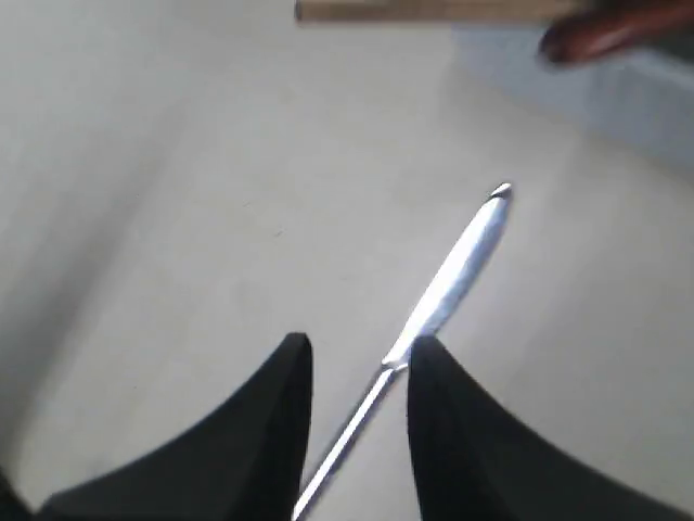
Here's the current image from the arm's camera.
Q1. Checking: how far is the spot at (580, 431) from my camera right now (metres)? Answer in JSON.
A1. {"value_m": 0.24}

Q2. does the camera sit more than 0.027 metres from the spot at (574, 481)
Answer in JSON.
A2. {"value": true}

Q3. what is distance of the spot at (349, 173) to the camera
Give it in metres. Answer in JSON.
A3. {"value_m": 0.29}

Q4. The spot at (574, 481) and the spot at (580, 431): distance (metres)? Answer in JSON.
A4. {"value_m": 0.20}

